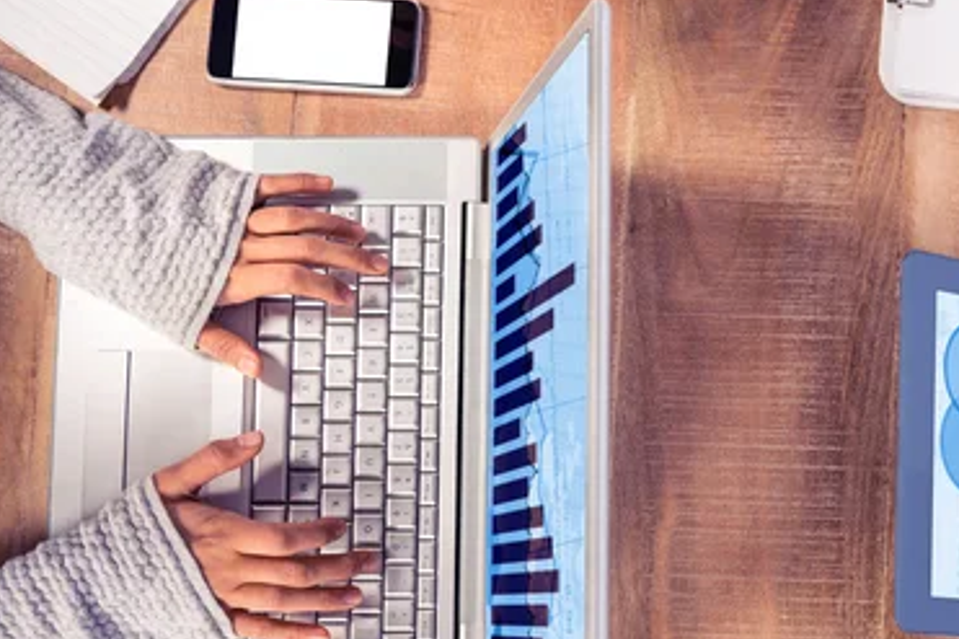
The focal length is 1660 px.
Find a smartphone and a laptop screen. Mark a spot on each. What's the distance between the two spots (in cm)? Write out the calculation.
Smartphone: at (316, 42), depth ≈ 92.9 cm
Laptop screen: at (538, 415), depth ≈ 80.4 cm
Offset in the image plane ≈ 24.7 cm
Depth offset = 92.9 - 80.4 = 12.5 cm
Straight-line distance = √(offset in the image plane² + depth offset²) = √(24.7² + 12.5²) = 27.7 cm
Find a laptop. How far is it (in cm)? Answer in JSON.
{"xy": [396, 451], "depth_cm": 89.9}
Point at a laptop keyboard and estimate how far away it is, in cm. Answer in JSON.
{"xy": [363, 448], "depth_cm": 90.0}
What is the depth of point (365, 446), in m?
0.900
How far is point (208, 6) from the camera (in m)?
0.935
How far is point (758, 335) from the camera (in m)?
0.936
